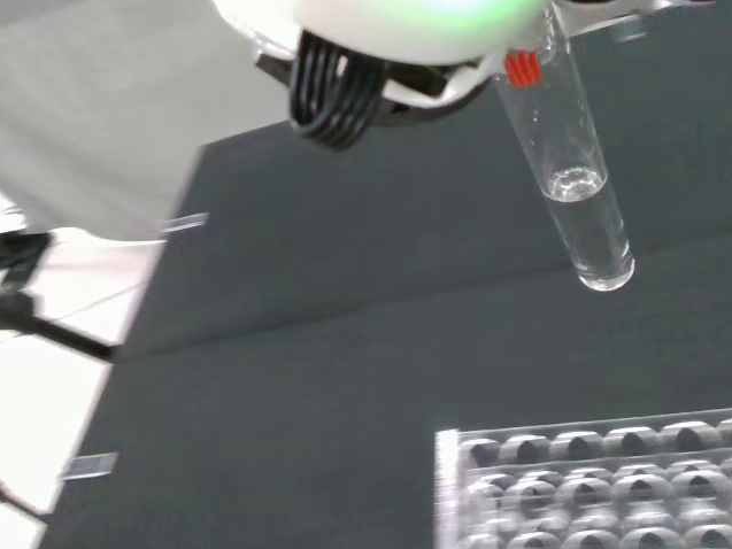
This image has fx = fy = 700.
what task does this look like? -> It looks like the robot is moving a tube of clear liquid to or from a clear rack.
I'd like the distance from the camera to the rack @ (586, 482). Give it in millimeters. -> 388 mm
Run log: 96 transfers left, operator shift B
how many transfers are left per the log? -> There are 96 transfers left.
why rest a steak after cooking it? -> Resting lets the juices settle so less runs out when you cut it.
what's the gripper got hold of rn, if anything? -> A clear tube of liquid
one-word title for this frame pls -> Labwork
